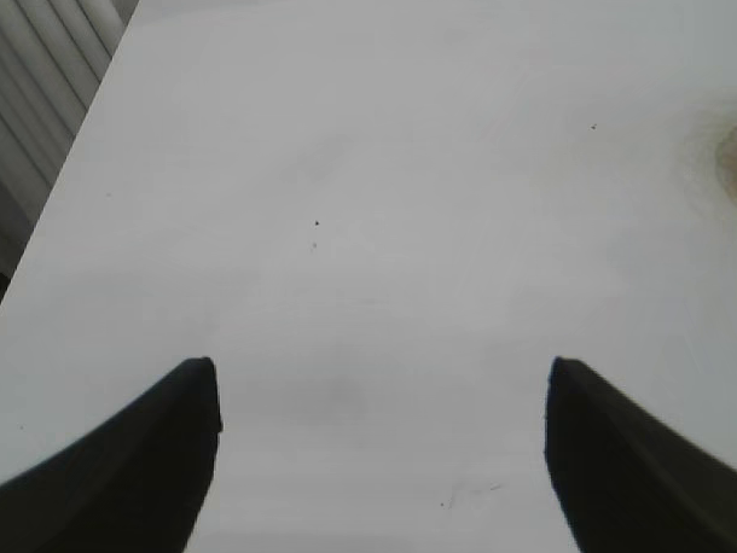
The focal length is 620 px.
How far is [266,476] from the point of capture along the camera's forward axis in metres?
0.346

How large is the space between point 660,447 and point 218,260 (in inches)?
14.60

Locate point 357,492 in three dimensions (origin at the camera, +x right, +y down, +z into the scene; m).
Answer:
(-0.006, 0.115, 0.338)

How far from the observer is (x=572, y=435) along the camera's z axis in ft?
0.358

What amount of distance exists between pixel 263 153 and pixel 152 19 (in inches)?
8.51

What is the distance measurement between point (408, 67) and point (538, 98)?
112mm

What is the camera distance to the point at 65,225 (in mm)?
453

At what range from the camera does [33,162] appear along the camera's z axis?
2.696 feet

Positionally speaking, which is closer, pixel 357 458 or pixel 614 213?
pixel 357 458

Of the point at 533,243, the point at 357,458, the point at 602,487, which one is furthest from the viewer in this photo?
the point at 533,243

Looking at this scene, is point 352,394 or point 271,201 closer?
point 352,394

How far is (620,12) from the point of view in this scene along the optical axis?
0.553 m

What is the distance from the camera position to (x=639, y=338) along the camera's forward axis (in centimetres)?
37.4

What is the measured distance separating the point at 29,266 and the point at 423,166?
0.284 meters

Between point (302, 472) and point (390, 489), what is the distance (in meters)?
0.049

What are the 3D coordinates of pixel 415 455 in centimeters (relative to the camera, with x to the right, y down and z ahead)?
(2.6, 9.9, 34.6)

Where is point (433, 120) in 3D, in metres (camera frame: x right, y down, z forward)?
(0.051, -0.124, 0.491)

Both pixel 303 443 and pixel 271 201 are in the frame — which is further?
pixel 271 201

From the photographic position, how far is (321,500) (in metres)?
0.337

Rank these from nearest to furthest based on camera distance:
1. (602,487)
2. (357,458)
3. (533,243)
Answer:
(602,487)
(357,458)
(533,243)

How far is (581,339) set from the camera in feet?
1.235

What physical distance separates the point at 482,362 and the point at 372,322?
0.072 m

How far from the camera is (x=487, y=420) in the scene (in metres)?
0.353
